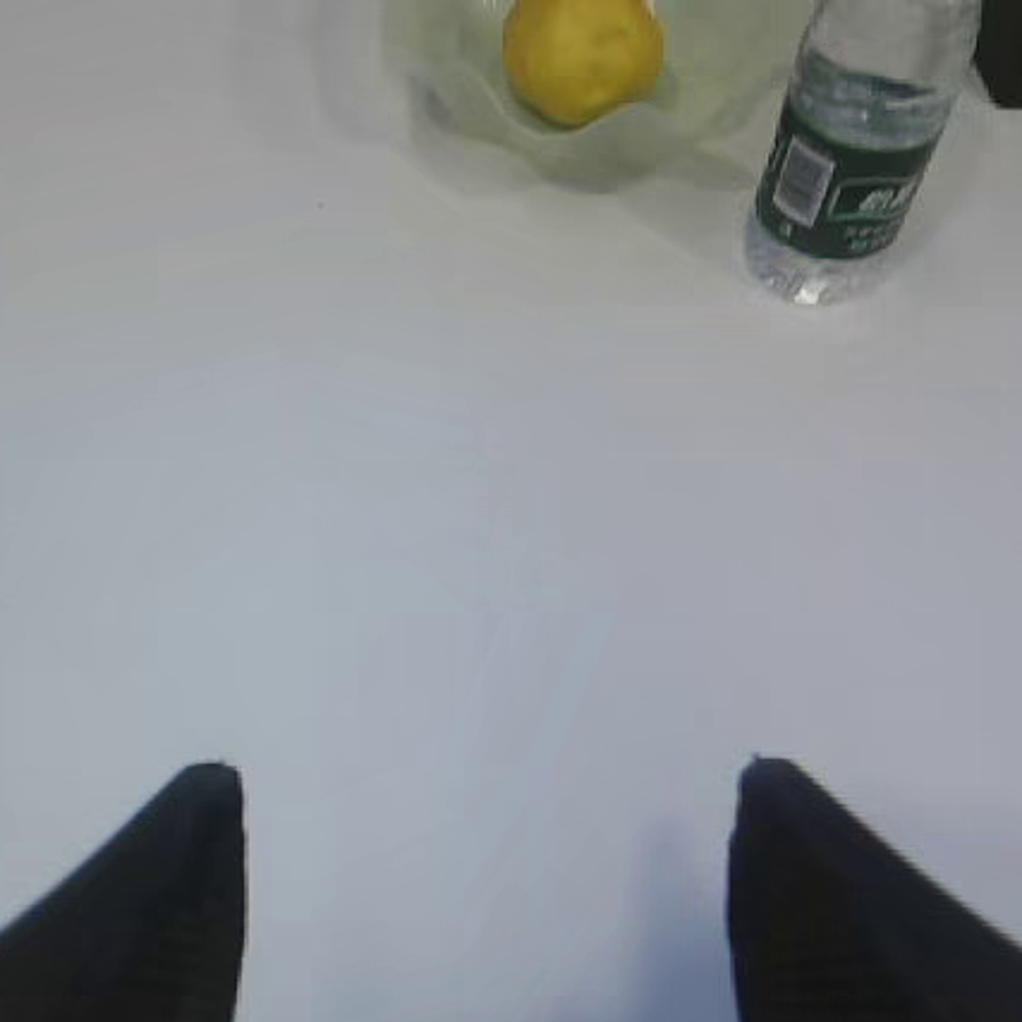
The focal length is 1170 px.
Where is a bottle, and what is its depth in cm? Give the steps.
Location: (881, 65)
Endpoints: (783, 116), (928, 165)
Apparent span = √((928 - 783)² + (165 - 116)²) = 153 px
True span ≈ 5.7 cm
Distance = focal length × true span / apparent span = 1170 × 5.7 / 153 = 43.6 cm
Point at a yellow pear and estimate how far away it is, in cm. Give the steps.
Location: (585, 58)
Endpoints: (506, 63), (661, 63)
Apparent span = 661 - 506 = 155 px
True span ≈ 7.1 cm
Distance = focal length × true span / apparent span = 1170 × 7.1 / 155 = 53.6 cm
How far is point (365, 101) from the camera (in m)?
0.57
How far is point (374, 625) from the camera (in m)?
0.40
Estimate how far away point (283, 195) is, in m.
0.53
